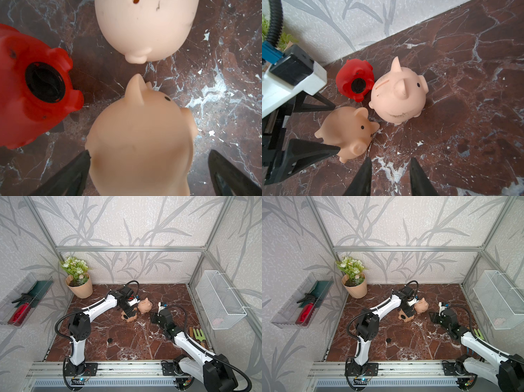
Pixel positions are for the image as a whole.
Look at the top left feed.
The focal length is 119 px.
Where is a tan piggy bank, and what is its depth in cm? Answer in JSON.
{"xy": [140, 139], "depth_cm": 9.7}
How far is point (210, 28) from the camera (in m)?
0.178
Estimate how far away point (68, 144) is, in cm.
19.7
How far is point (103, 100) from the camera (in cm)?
19.0
